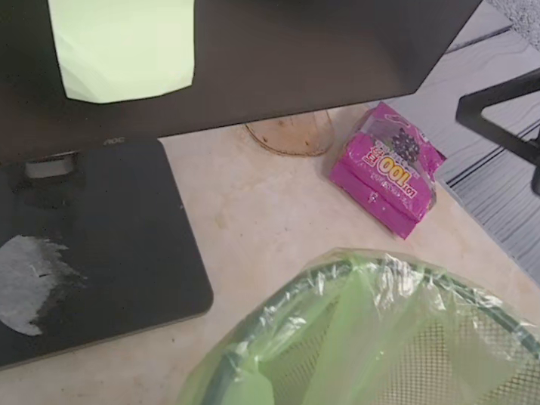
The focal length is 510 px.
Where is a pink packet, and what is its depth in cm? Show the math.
Pixel: (387, 174)
Endpoints: (350, 134), (433, 205)
Apparent span = sqrt((433 - 350)^2 + (205 - 134)^2) = 109 px
Real span ≈ 13.6 cm
Depth = focal length * real span / apparent span = 510 * 13.6 / 109 = 63.6 cm
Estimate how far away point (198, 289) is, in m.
0.49
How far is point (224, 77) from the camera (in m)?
0.36
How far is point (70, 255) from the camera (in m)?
0.46
